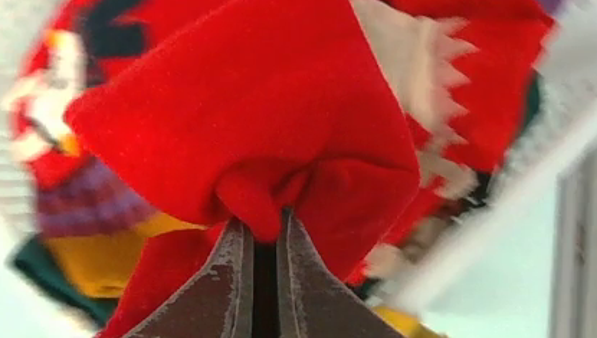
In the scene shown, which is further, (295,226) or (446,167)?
(446,167)

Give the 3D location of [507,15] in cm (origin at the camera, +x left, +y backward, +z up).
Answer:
(-10.8, -32.4, 8.0)

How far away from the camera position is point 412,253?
0.298 m

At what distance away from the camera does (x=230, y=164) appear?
0.130 metres

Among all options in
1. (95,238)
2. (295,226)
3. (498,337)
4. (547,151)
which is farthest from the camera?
(498,337)

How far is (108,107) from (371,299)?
7.60 inches

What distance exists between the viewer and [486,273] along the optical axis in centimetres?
41.0

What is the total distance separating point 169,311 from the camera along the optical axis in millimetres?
88

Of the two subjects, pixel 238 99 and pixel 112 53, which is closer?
pixel 238 99

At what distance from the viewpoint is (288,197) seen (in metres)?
0.135

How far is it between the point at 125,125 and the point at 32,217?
17.7 cm

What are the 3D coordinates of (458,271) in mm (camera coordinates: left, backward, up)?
(-74, -295, -48)

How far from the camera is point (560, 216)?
1.447ft

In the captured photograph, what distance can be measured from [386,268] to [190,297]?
0.212 meters

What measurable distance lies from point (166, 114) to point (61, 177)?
6.92 inches

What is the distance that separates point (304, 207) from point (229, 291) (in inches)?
1.80

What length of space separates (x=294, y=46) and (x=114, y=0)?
153 millimetres

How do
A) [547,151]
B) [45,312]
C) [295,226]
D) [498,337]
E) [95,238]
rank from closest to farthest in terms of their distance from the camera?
[295,226] < [45,312] < [95,238] < [547,151] < [498,337]

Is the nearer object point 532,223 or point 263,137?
point 263,137

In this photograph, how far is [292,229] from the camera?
0.127 metres

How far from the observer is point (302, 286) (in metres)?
0.098

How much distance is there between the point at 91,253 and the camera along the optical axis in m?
0.268

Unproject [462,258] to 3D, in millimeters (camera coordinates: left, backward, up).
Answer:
(-77, -296, -42)
